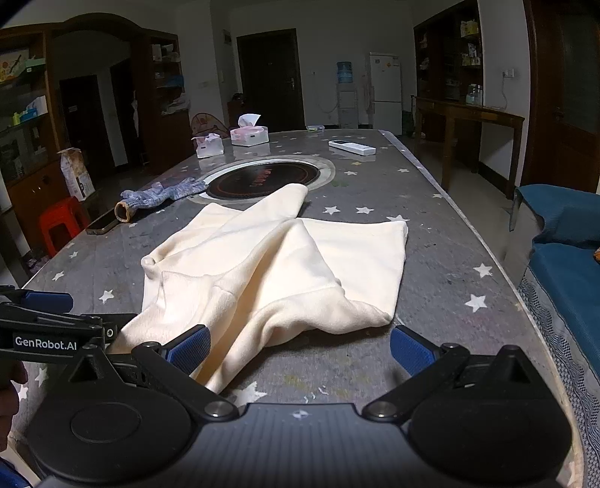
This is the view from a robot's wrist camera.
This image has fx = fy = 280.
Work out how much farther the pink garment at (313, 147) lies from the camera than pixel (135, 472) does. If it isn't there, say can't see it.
can't see it
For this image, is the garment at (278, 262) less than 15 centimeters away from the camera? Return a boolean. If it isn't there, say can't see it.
false
